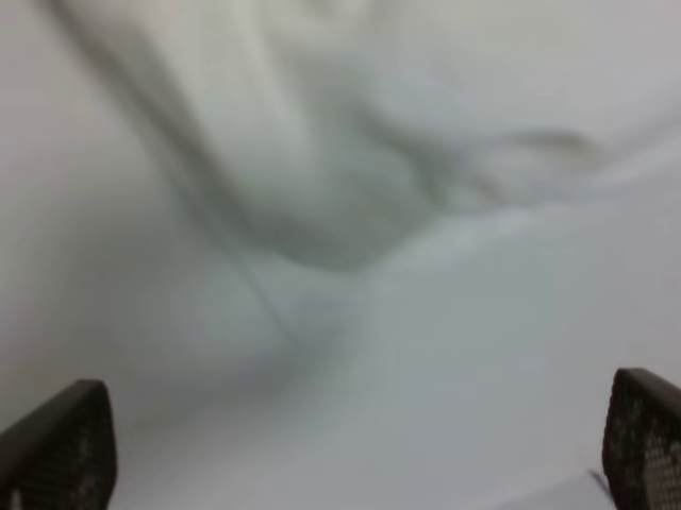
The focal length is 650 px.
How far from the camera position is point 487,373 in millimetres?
356

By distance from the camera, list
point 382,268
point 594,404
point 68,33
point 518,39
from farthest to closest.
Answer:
point 594,404 > point 382,268 > point 518,39 > point 68,33

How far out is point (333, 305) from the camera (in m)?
0.28

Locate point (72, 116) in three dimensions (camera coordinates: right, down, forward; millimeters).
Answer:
(-82, -42, 198)

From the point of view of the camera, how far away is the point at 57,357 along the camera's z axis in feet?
0.83

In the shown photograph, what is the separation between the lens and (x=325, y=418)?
329 mm

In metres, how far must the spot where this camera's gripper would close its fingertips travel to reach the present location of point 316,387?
0.20

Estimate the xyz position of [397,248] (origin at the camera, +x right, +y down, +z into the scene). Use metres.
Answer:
(0.023, -0.003, 0.276)

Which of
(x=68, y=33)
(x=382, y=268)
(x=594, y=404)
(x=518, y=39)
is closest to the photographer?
(x=68, y=33)

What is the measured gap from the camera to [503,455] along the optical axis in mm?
411

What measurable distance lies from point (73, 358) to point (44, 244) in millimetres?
56

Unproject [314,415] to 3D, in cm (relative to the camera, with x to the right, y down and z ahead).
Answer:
(-1.4, 8.0, 32.5)

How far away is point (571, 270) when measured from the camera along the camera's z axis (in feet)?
1.06

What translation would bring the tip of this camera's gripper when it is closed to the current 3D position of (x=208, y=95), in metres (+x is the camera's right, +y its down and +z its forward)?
(-0.045, -0.081, 0.086)

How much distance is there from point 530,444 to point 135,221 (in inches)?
11.76

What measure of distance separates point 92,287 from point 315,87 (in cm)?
10.9

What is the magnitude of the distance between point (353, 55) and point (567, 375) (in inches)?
9.96

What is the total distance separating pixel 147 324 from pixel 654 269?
25.8 centimetres

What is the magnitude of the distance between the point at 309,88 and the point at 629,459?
0.483 ft

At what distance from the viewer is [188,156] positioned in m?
0.22

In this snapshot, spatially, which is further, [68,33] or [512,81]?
[512,81]

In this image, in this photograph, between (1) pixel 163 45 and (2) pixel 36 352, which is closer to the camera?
(1) pixel 163 45

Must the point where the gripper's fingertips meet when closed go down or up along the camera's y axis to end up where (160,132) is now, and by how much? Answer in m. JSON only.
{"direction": "up", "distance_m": 0.070}

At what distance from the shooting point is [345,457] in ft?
1.16

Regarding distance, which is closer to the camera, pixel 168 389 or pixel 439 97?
pixel 439 97

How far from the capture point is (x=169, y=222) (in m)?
0.23

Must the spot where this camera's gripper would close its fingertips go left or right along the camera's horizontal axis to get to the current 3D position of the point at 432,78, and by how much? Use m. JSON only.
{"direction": "right", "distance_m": 0.029}
